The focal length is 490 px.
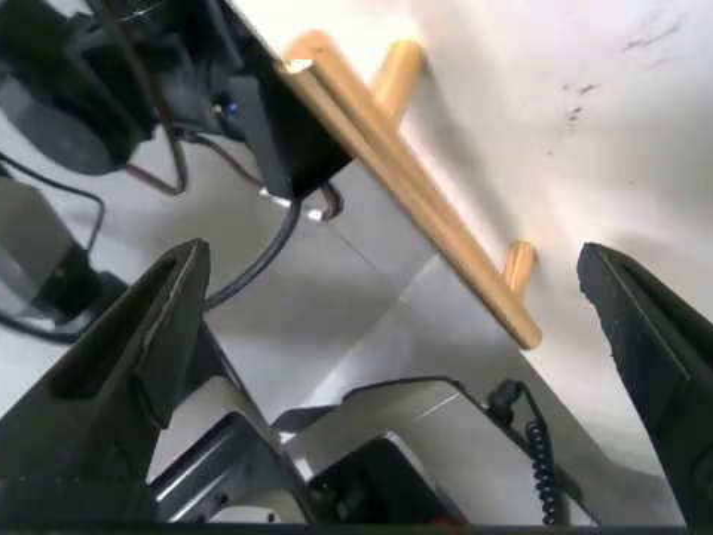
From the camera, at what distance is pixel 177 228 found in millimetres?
712

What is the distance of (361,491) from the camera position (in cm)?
59.4

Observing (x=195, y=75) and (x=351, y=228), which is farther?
(x=351, y=228)

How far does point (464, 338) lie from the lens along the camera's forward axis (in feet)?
2.845

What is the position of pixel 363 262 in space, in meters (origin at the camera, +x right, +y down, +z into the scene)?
(0.014, -0.010, 0.902)

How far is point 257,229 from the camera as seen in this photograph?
77.2 centimetres

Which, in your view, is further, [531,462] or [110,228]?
[110,228]

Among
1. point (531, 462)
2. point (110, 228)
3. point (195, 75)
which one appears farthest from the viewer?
point (110, 228)

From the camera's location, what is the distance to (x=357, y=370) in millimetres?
975

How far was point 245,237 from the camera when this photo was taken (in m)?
0.769

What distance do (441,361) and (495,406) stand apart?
30.6 cm

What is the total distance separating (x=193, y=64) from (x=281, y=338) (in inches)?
27.39

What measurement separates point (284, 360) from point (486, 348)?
0.377 metres

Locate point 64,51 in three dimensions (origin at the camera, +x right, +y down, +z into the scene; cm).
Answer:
(-15.4, -11.4, 25.7)

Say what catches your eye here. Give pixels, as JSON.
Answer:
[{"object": "handle", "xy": [407, 177]}]

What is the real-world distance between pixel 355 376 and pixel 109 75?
2.599ft

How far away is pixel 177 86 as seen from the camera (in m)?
0.265

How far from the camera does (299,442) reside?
68.6 centimetres
